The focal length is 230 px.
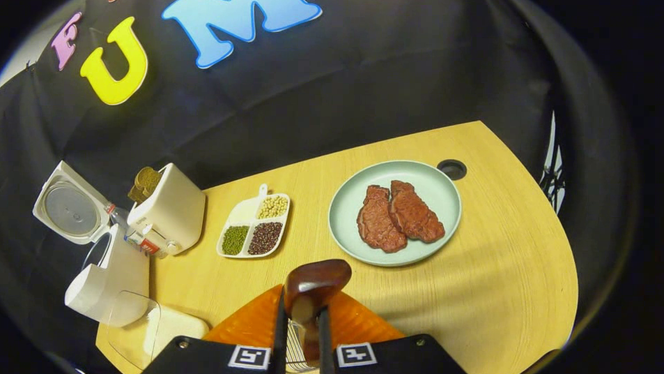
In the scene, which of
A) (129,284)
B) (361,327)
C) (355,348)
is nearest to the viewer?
(355,348)

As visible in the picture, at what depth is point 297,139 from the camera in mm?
593

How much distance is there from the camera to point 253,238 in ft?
1.30

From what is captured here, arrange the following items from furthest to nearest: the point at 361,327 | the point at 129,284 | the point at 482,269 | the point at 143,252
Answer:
the point at 143,252
the point at 129,284
the point at 482,269
the point at 361,327

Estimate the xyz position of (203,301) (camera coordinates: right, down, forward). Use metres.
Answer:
(-0.237, 0.250, 0.320)

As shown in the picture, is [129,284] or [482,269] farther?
[129,284]

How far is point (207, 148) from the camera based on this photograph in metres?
0.60

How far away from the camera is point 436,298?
238mm

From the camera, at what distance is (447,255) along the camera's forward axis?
0.28 m

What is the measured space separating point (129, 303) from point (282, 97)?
665 millimetres

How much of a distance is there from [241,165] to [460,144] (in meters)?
0.61

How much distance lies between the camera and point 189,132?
557mm

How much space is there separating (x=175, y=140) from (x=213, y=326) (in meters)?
0.61

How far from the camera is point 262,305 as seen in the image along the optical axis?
0.10 m

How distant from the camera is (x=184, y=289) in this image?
352mm

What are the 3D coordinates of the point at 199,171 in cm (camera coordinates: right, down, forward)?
(-43.8, -6.1, 65.0)

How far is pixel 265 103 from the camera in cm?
52.5

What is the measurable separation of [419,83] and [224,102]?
0.51m

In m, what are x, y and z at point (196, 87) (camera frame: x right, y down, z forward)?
(-0.362, -0.320, 0.476)

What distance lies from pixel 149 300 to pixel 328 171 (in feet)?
1.80

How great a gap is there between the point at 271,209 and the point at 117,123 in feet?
2.16

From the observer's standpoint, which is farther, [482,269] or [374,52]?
[374,52]

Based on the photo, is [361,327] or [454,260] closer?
[361,327]
